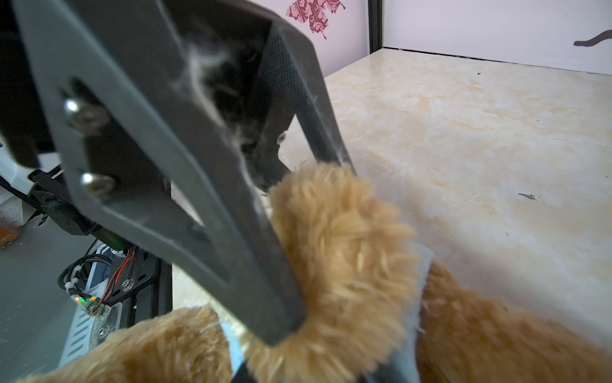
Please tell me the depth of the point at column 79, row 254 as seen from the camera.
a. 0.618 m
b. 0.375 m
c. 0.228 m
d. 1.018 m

b

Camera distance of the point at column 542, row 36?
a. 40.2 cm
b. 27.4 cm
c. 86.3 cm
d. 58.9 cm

a

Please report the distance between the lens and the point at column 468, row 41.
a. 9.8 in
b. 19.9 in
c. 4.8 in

b

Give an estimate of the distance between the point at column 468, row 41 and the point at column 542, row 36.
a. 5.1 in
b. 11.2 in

a

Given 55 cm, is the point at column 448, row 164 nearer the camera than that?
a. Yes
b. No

a

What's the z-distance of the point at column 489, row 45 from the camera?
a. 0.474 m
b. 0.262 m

a

